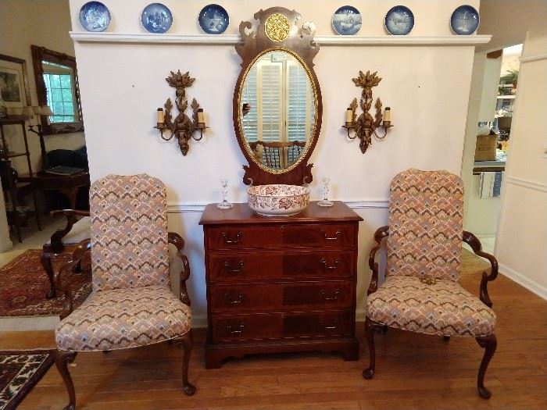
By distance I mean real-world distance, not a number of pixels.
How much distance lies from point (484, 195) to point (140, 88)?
3.92 m

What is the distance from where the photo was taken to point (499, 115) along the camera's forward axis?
16.4 feet

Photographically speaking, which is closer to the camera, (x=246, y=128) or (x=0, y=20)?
(x=246, y=128)

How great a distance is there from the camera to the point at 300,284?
2.22 metres

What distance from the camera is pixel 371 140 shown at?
251 cm

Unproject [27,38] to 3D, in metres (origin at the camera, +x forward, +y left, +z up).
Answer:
(4.79, 3.10, 2.10)

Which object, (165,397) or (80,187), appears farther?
(80,187)

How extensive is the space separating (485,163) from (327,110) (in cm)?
293

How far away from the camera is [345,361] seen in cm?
231

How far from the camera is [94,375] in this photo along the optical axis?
220 centimetres

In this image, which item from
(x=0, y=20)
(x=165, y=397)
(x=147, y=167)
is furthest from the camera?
(x=0, y=20)

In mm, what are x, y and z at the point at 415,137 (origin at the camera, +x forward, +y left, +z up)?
(2520, -943, 452)

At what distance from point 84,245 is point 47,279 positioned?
157cm

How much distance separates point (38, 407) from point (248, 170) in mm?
1706

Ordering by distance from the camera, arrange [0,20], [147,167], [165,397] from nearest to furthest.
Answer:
[165,397] → [147,167] → [0,20]

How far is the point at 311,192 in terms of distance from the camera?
2564 millimetres

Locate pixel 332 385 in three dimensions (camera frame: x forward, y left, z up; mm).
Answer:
(2104, -328, -1002)

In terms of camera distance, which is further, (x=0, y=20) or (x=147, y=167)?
(x=0, y=20)

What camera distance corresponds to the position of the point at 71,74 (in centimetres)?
579

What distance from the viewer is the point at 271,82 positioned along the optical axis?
7.67 ft

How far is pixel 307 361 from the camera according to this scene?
2316mm

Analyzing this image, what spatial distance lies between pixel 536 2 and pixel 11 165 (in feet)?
17.8

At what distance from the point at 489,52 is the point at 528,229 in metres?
1.92
